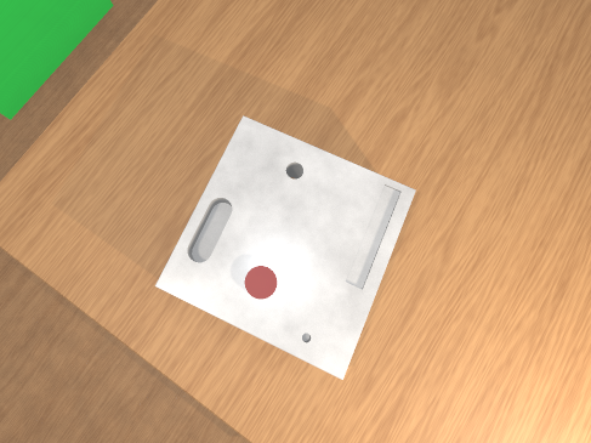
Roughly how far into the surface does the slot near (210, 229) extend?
2.7 centimetres

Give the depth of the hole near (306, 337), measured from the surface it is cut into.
1.4 centimetres

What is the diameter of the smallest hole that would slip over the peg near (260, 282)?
3.4 centimetres

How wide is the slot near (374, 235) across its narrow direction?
1.9 centimetres

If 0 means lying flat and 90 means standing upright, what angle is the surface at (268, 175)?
0°

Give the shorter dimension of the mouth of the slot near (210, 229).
2.7 centimetres

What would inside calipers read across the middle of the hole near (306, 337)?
0.9 centimetres

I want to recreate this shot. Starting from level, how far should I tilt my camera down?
80°

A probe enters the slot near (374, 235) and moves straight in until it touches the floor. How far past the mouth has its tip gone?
0.4 centimetres

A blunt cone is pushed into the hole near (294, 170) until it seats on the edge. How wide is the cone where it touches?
2.0 centimetres

